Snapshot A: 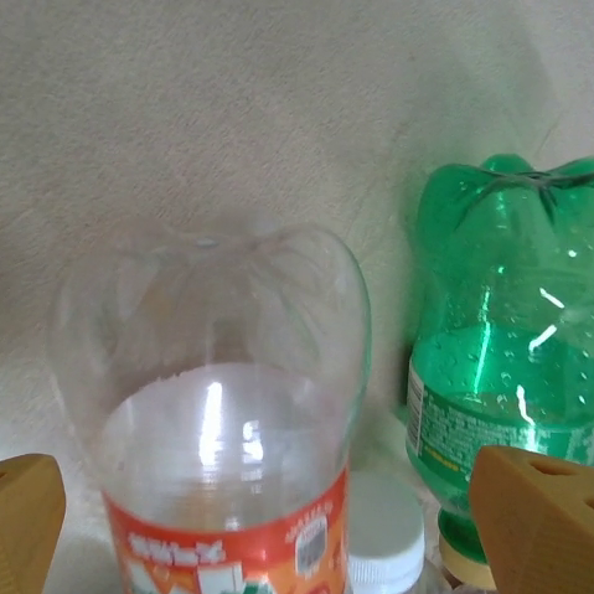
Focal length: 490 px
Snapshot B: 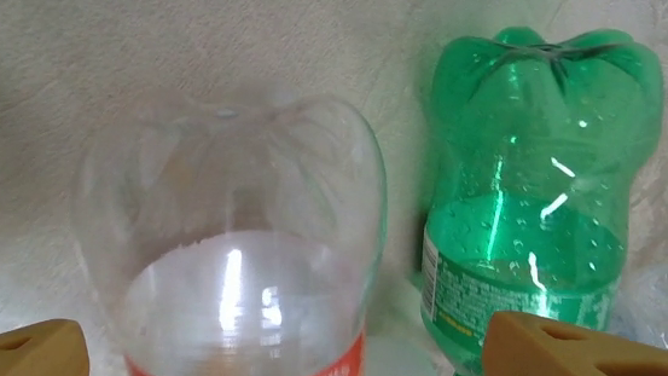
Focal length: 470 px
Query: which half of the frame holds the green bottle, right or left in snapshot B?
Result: right
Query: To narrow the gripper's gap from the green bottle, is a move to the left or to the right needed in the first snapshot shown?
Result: right
